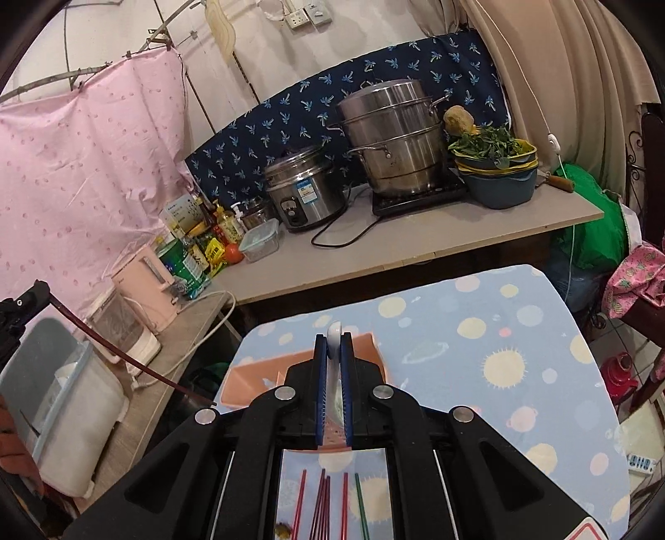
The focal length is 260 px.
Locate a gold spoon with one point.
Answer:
(284, 530)

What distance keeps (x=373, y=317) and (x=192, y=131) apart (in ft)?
4.287

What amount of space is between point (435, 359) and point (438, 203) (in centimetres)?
47.7

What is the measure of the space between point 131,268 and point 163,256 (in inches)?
5.85

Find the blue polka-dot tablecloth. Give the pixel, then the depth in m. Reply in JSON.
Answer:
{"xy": [499, 332], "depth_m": 0.329}

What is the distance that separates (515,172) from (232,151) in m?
1.096

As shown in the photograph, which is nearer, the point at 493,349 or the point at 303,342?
the point at 493,349

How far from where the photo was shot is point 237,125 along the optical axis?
3.027ft

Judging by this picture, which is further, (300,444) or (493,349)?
(493,349)

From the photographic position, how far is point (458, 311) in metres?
0.403

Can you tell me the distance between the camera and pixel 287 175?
779mm

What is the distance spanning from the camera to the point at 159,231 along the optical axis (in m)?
0.929

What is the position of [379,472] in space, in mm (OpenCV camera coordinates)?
(55, 236, 247)

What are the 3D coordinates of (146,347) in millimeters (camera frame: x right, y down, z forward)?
(-537, 194, 574)

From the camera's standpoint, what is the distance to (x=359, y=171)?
1.029 metres

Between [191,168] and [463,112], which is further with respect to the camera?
[191,168]

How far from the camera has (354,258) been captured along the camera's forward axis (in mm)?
619

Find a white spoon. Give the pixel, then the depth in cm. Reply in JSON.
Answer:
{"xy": [333, 386], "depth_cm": 11.8}

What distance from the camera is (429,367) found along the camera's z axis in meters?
0.343

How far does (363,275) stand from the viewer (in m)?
0.574
